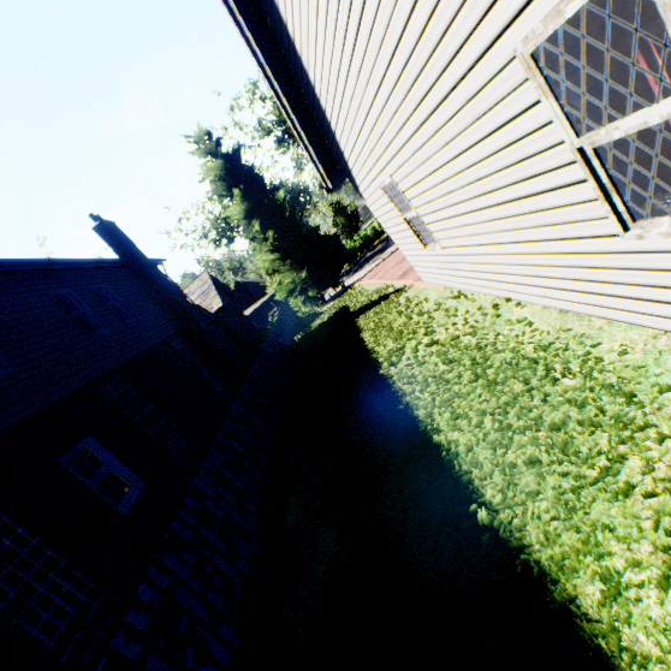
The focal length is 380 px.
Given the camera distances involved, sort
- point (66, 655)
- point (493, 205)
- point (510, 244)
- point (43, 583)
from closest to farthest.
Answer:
point (493, 205) < point (510, 244) < point (66, 655) < point (43, 583)

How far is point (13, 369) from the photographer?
771cm

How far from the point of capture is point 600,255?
3291 millimetres

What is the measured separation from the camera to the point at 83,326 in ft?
34.6

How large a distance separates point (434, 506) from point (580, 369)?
188cm

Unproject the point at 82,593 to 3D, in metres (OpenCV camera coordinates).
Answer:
(-3.84, 3.93, 5.77)

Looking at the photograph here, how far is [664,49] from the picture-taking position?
220 cm

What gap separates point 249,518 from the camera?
16.5 ft

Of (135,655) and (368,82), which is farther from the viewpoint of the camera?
(368,82)

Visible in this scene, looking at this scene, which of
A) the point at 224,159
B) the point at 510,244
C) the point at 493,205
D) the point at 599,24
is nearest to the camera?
the point at 599,24

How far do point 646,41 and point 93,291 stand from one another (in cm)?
1374

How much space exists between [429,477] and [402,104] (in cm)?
409

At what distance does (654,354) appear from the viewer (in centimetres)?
312

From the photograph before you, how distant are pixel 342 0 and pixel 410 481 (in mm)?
4934

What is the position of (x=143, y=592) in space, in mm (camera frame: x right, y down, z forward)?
(-1572, 2117, 3113)

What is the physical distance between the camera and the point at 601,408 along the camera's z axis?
299 centimetres

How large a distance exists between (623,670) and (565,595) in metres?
0.40

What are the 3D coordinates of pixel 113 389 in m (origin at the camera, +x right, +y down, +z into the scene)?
(-5.59, 1.37, 9.79)

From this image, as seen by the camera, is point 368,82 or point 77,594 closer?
point 368,82

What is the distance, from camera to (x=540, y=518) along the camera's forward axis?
261cm

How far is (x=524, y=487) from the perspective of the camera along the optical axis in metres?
2.87

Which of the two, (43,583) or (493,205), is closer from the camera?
(493,205)

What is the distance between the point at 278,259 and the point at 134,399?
18306mm
